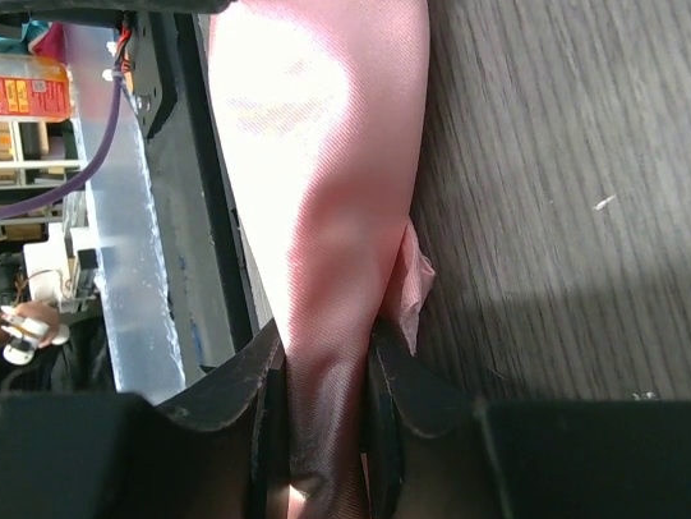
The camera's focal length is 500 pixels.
Question: Distance from the surface at column 58, row 73 to the surface at column 285, row 209 (metres)? A rough figure will do.
Answer: About 0.74 metres.

Question: How far off is the surface at column 630, row 284 from the surface at column 685, row 243 (metres)? A rough figure will do.
Answer: About 0.01 metres.

Question: Say the depth of the surface at column 585, row 61. I need it in metres. A rough figure will do.
Answer: About 0.09 metres.

Question: What's the camera depth reading for the surface at column 630, row 284 (metres)? A rough figure will do.
Answer: About 0.09 metres.

Question: Which has the larger depth value, the surface at column 58, row 73 or the surface at column 473, row 313?
Answer: The surface at column 58, row 73.

Question: Checking: how far is the surface at column 585, row 61 from the surface at column 473, row 313 (metres)? A rough figure will do.
Answer: About 0.06 metres.

Question: Depth estimate for the surface at column 685, row 243, please. I need it in metres. A rough figure will do.
Answer: About 0.08 metres.

Question: Looking at this photo, what's the depth of the surface at column 456, row 81 (metres)? A rough figure will do.
Answer: About 0.11 metres.

